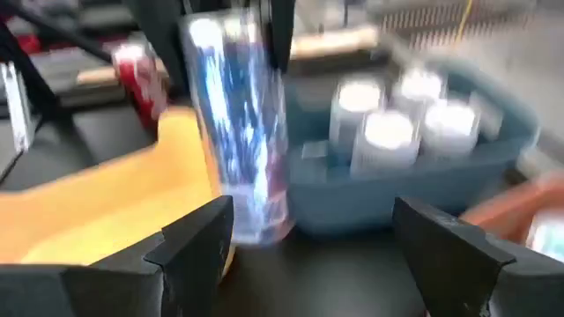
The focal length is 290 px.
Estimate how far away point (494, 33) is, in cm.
282.5
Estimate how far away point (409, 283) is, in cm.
30.1
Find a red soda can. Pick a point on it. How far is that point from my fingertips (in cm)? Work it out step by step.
Where the fingertips would meet: at (314, 208), depth ≈ 10.9 cm
Red soda can: at (134, 58), depth ≈ 45.4 cm
Forward = object depth − fingertip depth = 45.4 − 10.9 = 34.5 cm
Right of the fingertips ≈ -25.3 cm
Down from the fingertips ≈ -17.9 cm
Straight-line distance = √(forward² + right² + down²) = √(34.5² + (-25.3)² + (-17.9)²) = 46.4 cm
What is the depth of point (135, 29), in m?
0.89
